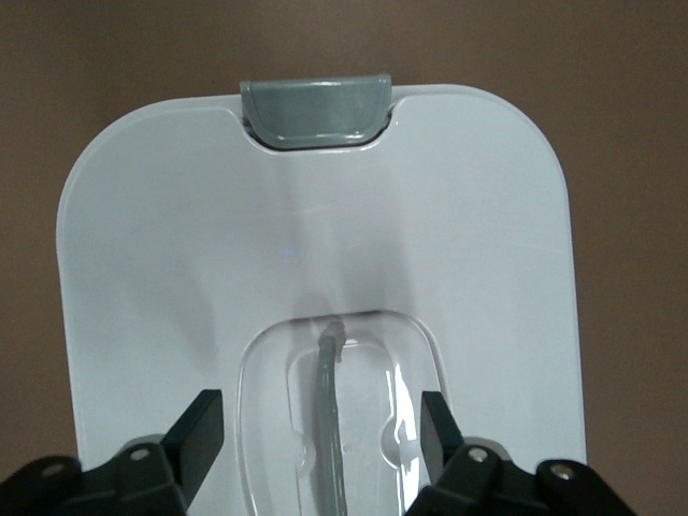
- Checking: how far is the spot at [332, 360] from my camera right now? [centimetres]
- 19.3 cm or so.
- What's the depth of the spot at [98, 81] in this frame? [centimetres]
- Approximately 32.4 cm.
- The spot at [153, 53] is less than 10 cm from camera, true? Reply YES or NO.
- NO
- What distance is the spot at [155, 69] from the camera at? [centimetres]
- I'd estimate 32.7 cm.
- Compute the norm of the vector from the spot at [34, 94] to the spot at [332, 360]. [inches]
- 12.6 in or so.
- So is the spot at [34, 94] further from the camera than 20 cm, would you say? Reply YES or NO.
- YES
